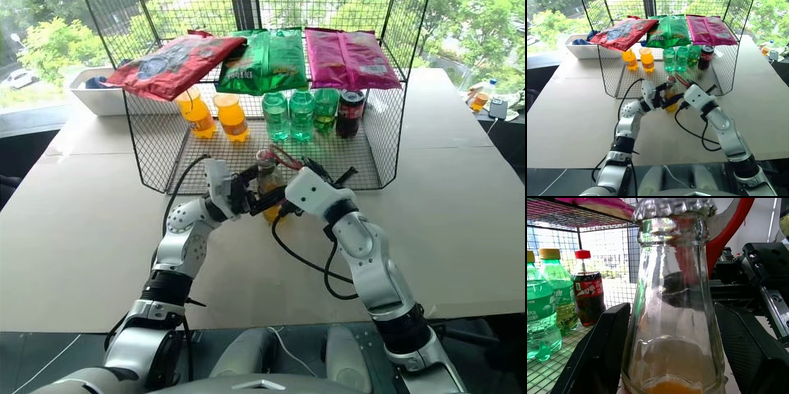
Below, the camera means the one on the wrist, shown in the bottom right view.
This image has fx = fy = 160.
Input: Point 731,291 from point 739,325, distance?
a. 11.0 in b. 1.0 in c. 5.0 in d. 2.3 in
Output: d.
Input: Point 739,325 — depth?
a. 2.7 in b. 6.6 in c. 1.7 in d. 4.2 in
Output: a.
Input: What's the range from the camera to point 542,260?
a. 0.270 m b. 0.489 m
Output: a.
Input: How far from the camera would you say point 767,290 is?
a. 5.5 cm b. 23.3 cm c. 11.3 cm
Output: c.
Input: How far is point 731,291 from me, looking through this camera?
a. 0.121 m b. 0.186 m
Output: a.
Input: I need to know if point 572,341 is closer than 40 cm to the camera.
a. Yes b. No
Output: a.
